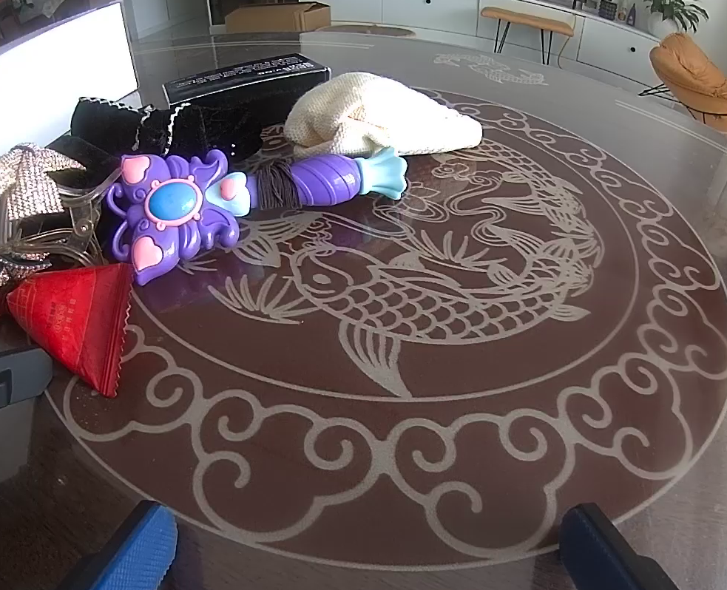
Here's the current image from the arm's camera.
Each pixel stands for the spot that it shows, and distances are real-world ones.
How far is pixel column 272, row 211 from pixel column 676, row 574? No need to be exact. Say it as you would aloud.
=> twenty-one centimetres
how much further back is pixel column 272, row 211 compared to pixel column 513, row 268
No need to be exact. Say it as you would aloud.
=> three centimetres
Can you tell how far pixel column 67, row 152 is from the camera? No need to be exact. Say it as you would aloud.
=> eighteen centimetres
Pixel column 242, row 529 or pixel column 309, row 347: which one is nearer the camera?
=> pixel column 242, row 529
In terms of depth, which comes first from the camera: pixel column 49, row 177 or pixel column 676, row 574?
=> pixel column 676, row 574
